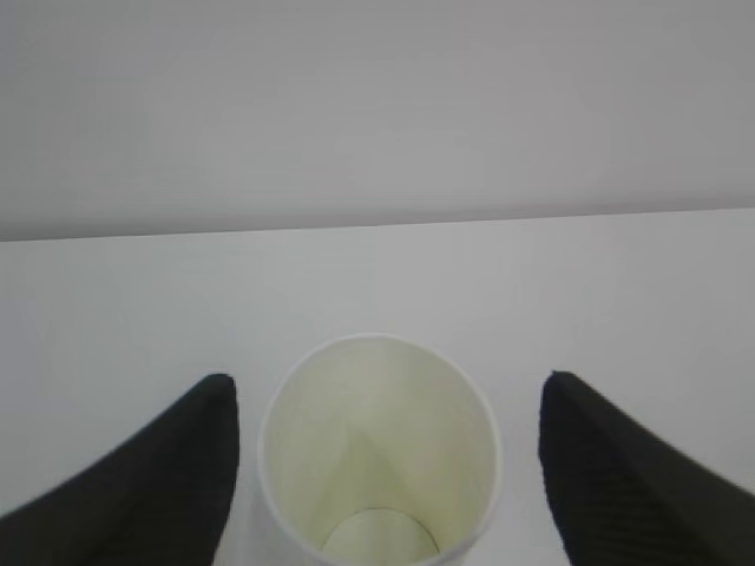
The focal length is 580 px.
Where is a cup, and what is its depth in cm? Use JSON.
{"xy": [378, 454], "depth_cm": 26.7}
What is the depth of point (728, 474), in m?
0.316
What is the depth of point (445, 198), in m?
0.495
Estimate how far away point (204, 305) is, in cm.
41.4
